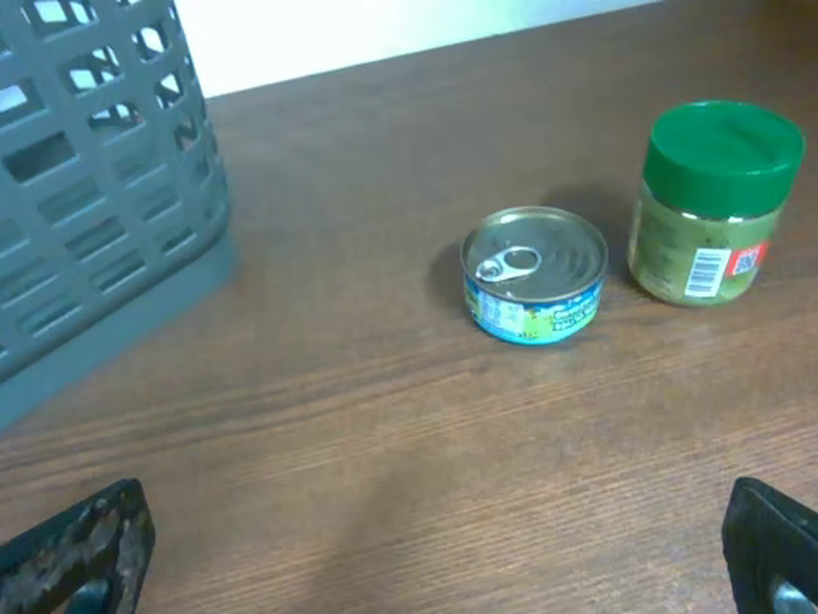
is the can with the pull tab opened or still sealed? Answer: still sealed
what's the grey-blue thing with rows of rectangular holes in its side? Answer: it looks like a plastic basket.
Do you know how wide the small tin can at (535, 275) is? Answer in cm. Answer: 6.8cm
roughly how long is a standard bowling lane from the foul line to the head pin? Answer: it's about 60 feet, or a little over 18 metres.
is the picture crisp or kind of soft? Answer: it's a bit soft and blurry, without much fine detail.
